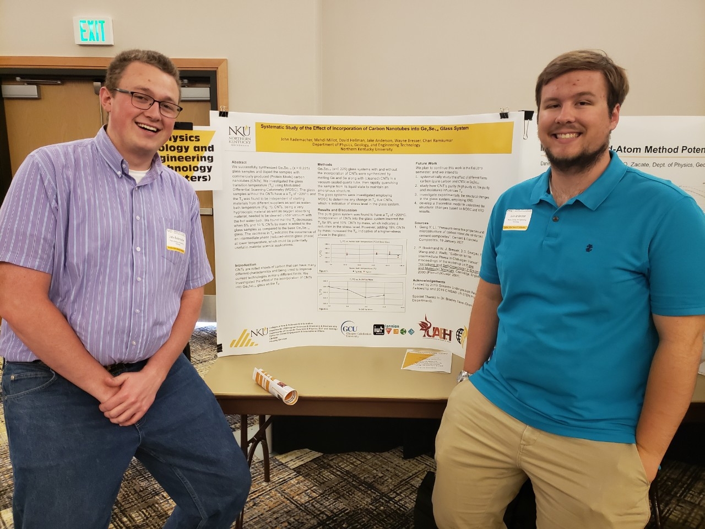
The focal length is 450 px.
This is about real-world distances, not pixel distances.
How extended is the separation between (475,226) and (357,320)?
592 mm

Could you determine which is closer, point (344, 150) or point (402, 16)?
point (344, 150)

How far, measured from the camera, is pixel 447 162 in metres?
1.72

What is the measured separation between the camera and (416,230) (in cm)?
176

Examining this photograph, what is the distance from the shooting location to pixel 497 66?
3.19m

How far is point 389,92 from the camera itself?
3.30 meters

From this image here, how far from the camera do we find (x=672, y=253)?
103cm

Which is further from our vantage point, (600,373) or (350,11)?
(350,11)

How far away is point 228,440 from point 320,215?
873mm

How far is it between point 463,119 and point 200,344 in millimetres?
2884

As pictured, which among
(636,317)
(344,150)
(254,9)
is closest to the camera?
(636,317)

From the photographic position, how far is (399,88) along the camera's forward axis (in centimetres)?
329

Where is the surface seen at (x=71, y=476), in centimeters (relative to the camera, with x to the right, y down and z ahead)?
(-68, 52, 109)

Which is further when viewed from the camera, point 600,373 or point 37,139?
point 37,139

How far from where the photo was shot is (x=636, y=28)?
120 inches

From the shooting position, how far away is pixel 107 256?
1.19 m

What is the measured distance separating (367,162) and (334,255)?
0.39 metres

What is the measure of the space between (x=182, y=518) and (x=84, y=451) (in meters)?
0.38

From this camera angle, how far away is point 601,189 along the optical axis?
114cm

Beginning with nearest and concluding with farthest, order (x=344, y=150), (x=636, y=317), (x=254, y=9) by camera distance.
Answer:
(x=636, y=317)
(x=344, y=150)
(x=254, y=9)

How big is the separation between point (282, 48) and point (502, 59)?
5.12 ft

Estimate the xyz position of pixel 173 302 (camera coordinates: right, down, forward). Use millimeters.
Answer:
(-548, 116, 1369)

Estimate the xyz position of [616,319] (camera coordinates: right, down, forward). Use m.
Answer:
(0.66, 0.14, 1.12)
